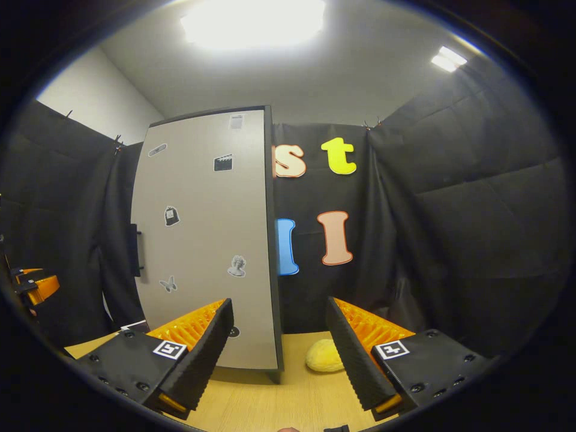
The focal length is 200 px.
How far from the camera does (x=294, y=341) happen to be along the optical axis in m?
0.686

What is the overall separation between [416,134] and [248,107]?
2.524 feet

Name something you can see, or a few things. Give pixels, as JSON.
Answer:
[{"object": "handle", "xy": [134, 251]}]

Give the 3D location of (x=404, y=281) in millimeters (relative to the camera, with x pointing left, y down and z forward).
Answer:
(-613, 384, 821)

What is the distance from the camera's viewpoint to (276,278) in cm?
38.2

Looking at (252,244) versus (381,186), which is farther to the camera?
(381,186)

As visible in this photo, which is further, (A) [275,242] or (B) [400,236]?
(B) [400,236]

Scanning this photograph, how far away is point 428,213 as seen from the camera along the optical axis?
25.82 inches

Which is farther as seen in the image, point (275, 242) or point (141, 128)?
point (141, 128)

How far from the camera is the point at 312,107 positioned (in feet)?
5.835

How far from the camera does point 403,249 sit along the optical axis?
0.830m

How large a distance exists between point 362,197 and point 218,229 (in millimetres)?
847

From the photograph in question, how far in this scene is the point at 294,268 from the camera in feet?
3.013

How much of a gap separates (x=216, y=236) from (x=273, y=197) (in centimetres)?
15.8

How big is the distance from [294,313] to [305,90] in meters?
2.314

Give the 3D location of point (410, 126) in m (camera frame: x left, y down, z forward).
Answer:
(-0.617, -0.508, 0.719)

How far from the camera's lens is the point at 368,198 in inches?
39.41

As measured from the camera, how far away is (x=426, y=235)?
2.200 feet
